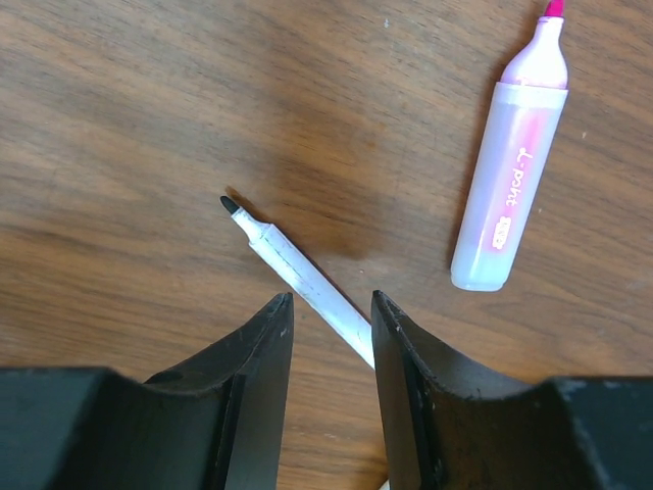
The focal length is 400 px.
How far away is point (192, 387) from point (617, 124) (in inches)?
6.67

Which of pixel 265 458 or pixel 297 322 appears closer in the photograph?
pixel 265 458

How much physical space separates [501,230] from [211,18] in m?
0.123

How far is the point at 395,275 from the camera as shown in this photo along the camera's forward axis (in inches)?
6.82

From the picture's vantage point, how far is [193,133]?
14.2 cm

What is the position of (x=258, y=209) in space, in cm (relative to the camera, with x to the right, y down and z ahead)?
(-3.0, -1.6, 15.6)

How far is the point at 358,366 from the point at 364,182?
0.093m

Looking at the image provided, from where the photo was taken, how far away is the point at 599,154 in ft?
0.505

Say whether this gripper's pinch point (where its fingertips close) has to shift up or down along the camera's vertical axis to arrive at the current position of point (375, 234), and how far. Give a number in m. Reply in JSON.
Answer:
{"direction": "up", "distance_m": 0.025}

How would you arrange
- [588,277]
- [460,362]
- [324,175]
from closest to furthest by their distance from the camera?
[460,362] < [324,175] < [588,277]

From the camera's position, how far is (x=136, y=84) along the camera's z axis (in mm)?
133

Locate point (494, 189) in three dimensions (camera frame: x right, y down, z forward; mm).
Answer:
(58, -22, 144)

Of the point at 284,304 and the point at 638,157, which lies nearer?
the point at 284,304

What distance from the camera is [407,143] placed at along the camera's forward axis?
0.484 feet

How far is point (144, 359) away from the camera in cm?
18.7

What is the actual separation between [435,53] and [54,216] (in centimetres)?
15.3

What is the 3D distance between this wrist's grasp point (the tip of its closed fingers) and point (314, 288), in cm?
1.9

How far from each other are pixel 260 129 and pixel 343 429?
160mm

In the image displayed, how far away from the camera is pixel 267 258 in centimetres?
15.9

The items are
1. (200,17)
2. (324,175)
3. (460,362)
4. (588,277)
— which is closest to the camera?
(460,362)

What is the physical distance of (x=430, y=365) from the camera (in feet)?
0.270

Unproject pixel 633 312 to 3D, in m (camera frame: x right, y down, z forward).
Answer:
(0.144, 0.030, 0.191)

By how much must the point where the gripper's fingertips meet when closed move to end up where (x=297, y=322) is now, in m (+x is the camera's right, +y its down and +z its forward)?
(-0.015, 0.014, 0.032)

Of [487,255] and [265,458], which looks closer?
[265,458]

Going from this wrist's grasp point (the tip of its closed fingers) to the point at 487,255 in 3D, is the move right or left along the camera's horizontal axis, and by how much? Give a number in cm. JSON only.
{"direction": "right", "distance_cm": 6.1}

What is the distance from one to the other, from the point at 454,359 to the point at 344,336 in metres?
0.097

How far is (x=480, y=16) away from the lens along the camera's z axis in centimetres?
13.0
